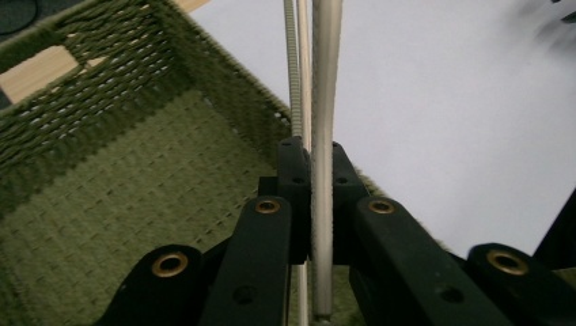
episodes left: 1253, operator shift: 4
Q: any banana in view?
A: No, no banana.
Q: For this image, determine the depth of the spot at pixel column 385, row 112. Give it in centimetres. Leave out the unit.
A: 35.6
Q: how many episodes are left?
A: There are 1253 episodes left.
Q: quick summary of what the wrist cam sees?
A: A black gripper with pale cords or strips running up between its jaws, over a green woven basket and a white surface.
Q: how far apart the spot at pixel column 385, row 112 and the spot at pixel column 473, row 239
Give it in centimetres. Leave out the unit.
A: 16.8
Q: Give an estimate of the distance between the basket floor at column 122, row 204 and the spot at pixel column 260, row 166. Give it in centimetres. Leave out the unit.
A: 14.5
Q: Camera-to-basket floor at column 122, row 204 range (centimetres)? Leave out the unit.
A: 29.9
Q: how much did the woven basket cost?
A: Can't tell its price from the photo.
